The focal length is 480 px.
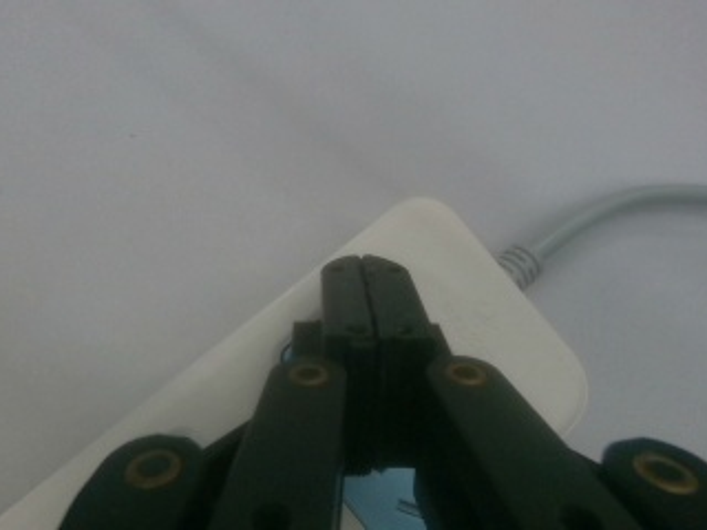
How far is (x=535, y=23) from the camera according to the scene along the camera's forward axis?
0.198m

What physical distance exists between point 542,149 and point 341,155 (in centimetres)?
7.8

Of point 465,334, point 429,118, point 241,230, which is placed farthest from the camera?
point 429,118

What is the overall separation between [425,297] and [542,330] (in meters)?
0.033

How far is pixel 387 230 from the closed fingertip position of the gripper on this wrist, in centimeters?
2.2

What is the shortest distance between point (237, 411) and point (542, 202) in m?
0.132

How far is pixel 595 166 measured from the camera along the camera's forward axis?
189 mm

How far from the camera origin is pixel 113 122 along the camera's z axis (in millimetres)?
142

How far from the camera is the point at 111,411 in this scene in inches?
4.88

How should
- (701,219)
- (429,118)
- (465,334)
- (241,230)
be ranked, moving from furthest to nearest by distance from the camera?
(701,219) > (429,118) > (241,230) > (465,334)

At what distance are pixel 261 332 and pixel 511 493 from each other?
7.1 cm

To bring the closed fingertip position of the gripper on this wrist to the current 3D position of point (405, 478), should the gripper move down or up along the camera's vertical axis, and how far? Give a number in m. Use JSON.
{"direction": "down", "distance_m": 0.034}

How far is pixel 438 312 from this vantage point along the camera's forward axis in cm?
12.4

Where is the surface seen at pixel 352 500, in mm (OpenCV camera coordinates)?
(0, 43, 87)

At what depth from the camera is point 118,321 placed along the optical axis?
13.0 cm

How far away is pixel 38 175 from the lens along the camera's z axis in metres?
0.132

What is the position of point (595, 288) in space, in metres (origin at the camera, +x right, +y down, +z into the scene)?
(0.084, 0.008, 0.173)

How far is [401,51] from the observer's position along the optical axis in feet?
0.580

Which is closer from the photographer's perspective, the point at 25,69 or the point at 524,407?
the point at 524,407

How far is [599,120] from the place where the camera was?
0.195m

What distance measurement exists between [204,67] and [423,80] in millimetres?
78

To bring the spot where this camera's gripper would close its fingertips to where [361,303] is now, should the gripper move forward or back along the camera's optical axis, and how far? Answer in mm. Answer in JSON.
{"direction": "back", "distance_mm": 26}

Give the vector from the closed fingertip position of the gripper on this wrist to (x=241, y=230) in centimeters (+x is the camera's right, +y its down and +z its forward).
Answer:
(-3.5, -1.7, 3.3)

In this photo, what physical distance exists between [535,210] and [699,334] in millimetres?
73

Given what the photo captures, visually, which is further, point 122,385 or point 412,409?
point 122,385

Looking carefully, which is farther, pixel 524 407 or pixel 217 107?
pixel 217 107

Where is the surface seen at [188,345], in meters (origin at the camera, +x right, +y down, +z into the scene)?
(-0.047, 0.023, 0.133)
